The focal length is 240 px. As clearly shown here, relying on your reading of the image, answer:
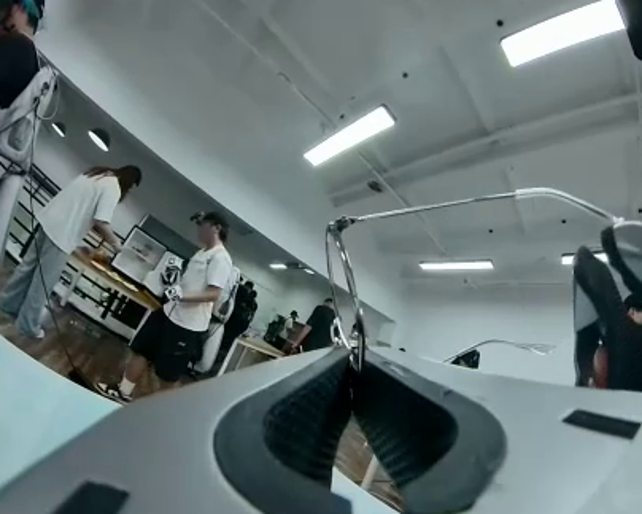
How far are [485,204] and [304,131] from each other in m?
2.737

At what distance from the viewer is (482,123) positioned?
6.358 feet

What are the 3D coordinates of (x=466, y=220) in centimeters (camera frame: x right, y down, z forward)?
(212.5, -50.7, 311.2)

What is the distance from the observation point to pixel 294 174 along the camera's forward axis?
367.8 centimetres

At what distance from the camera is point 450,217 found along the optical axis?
321.9 cm

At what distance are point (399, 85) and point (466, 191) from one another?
1.605 meters

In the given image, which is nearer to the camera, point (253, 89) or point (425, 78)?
point (425, 78)

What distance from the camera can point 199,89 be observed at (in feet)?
9.110

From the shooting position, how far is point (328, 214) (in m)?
4.038

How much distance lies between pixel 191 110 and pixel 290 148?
157.4 centimetres

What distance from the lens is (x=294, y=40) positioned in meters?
2.085

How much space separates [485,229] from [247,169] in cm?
361.2

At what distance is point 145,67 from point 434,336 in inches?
252.90

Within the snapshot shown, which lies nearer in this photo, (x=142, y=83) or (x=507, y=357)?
(x=142, y=83)

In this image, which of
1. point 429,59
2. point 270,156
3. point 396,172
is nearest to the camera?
point 429,59

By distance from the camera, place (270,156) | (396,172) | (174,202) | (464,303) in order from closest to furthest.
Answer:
(396,172) < (270,156) < (464,303) < (174,202)

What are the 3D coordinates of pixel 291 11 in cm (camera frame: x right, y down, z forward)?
(-38.4, -255.5, 179.6)

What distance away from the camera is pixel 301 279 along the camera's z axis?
257.10 inches

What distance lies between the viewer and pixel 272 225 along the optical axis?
3480 mm

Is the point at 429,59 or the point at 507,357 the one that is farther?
the point at 507,357

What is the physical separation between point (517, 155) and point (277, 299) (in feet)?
20.310

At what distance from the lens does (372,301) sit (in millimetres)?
4541

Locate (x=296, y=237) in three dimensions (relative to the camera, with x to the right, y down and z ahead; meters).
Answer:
(-0.383, -0.292, 3.705)
